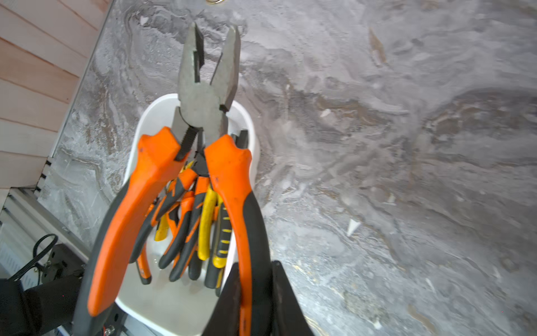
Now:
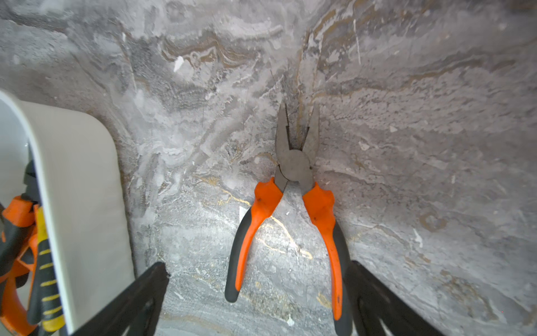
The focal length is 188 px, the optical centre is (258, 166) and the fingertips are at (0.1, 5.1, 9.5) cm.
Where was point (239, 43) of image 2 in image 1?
[375, 113]
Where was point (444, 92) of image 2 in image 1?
out of view
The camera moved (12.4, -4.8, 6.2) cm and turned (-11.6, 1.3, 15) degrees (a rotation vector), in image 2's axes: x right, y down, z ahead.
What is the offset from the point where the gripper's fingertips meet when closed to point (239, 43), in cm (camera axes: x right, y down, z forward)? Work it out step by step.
In image 1: (375, 113)
Lens distortion: small
Corrected for the turn = (375, 113) rotated by (11.6, -1.3, -15) degrees = (356, 39)
Shift in x = 356 − 239 = 117 px
Pixels from centre = 356 − 258 = 98 px
Depth = (focal length × move right − pixels from centre × move ahead) / shift = (188 × 12.4 − 98 × 6.2) / 117 = (2331.2 − 607.6) / 117 = 1723.6 / 117 = 14.7 cm
Right of the camera ≈ -1.5 cm
Down from the camera ≈ -8.9 cm
Offset = (right, down, depth) − fingertips = (-1.5, -8.9, 14.7) − (0.1, 5.1, 9.5) = (-1.6, -14.0, 5.2) cm
If I closed now, would that point be between the fingertips? no
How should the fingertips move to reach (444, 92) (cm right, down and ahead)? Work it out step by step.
In image 1: out of view, so can't triangulate
Estimated depth ≈ 11.4 cm
Right of the camera ≈ 11.3 cm
Down from the camera ≈ -4.1 cm
Offset = (right, down, depth) − fingertips = (11.3, -4.1, 11.4) − (0.1, 5.1, 9.5) = (11.2, -9.2, 1.9) cm
If I closed now, would that point be between the fingertips? no
